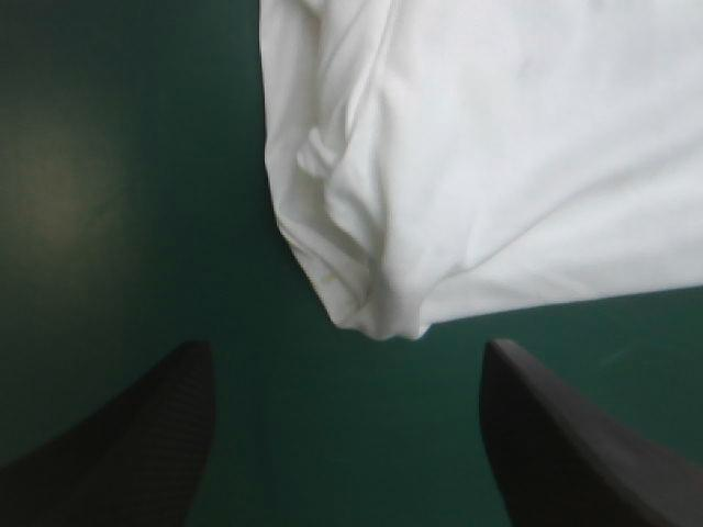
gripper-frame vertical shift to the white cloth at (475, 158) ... 1.3 inches up
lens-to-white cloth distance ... 7.2 inches
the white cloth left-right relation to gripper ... right
